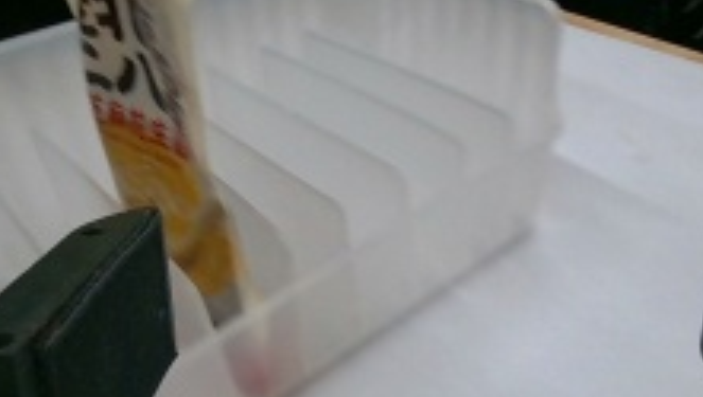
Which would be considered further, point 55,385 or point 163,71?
point 163,71

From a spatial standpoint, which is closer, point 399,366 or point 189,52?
point 189,52

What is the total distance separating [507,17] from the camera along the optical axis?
271 mm

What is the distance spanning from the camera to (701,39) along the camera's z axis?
1.679 m

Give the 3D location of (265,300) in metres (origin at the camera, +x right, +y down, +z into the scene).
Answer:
(-0.024, 0.029, 0.197)

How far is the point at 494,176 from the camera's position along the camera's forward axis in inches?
9.54

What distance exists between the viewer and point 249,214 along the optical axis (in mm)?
208

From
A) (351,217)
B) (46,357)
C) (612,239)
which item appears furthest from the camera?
(612,239)

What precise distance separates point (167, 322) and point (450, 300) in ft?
0.577

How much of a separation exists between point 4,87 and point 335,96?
12.1cm

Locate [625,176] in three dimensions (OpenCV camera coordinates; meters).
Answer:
(0.128, -0.010, 0.320)

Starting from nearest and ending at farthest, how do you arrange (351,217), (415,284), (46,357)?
(46,357)
(351,217)
(415,284)

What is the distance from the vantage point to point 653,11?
1.573 m

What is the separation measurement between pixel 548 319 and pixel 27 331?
0.700 ft

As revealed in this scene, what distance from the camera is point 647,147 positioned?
0.339m

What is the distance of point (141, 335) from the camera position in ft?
0.293

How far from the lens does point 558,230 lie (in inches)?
11.48

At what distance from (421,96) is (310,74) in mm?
53

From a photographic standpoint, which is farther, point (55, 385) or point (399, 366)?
point (399, 366)

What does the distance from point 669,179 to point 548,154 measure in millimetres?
91

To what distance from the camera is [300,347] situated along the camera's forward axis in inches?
8.52

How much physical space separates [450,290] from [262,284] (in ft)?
0.306

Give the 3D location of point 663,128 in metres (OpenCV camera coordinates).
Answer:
(0.162, -0.036, 0.353)
